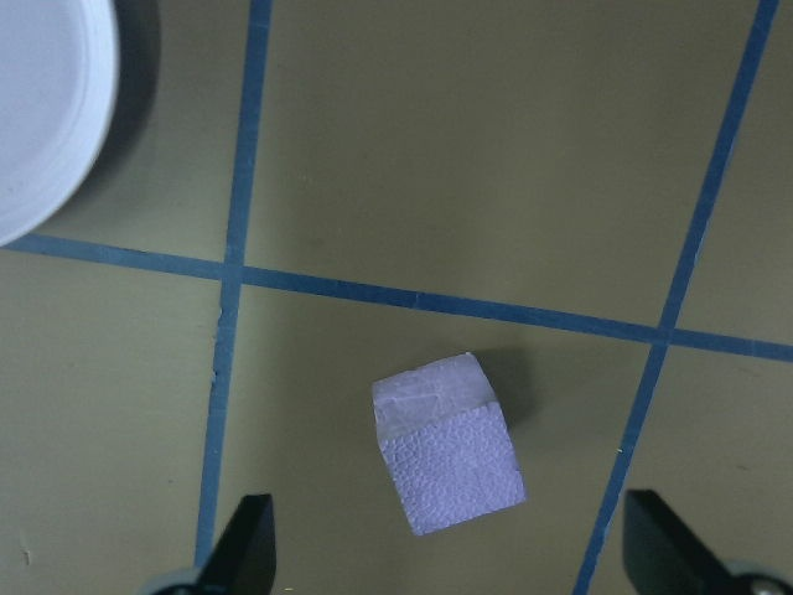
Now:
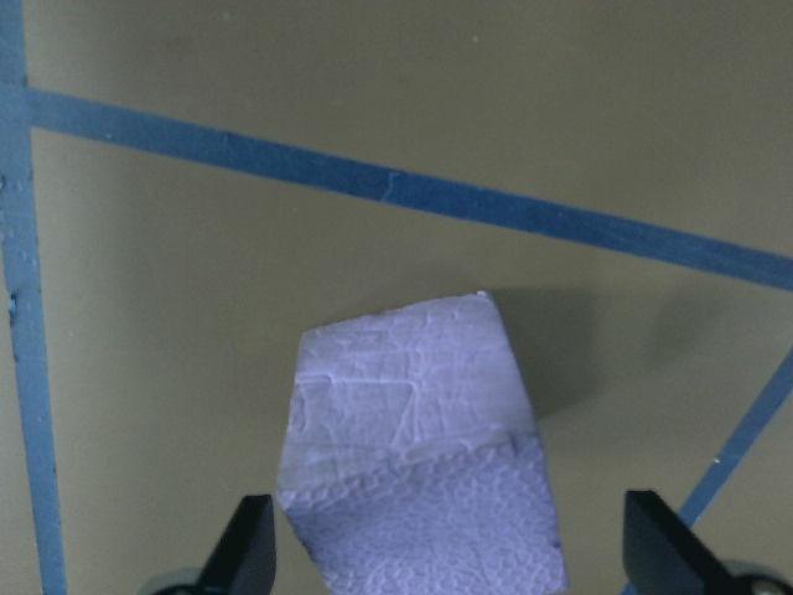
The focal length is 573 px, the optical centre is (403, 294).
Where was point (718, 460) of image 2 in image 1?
[620, 450]
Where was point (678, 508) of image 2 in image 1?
[605, 488]
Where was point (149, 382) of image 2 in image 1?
[284, 421]
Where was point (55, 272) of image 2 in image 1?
[241, 358]
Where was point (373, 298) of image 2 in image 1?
[410, 360]
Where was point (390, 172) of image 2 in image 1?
[416, 293]
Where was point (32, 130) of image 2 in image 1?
[241, 285]
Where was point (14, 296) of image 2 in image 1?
[216, 373]
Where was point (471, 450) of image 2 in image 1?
[468, 411]
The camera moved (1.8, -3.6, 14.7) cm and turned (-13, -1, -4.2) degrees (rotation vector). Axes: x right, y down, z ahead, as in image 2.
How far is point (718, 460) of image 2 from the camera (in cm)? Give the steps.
Match in image 1: (620, 450)
Lens distortion: small
Without the rotation = (620, 450) rotated by (13, 1, 4.2) degrees = (616, 332)
Disparity in y = 332 - 460 = -128 px
Pixels from centre = 332 - 294 = 38 px
Depth = (focal length * move down - pixels from centre * move ahead) / disparity = (573 * (-3.6) - 38 * 14.7) / (-128) = (-2062.8 - 558.6) / (-128) = -2621.4 / (-128) = 20.5 cm
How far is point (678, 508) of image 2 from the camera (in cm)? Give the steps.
Match in image 1: (605, 488)
Lens distortion: small
Without the rotation = (605, 488) rotated by (13, 1, 4.2) degrees = (596, 366)
Disparity in y = 366 - 508 = -142 px
Pixels from centre = 366 - 294 = 72 px
Depth = (focal length * move down - pixels from centre * move ahead) / disparity = (573 * (-3.6) - 72 * 14.7) / (-142) = (-2062.8 - 1058.4) / (-142) = -3121.2 / (-142) = 22.0 cm
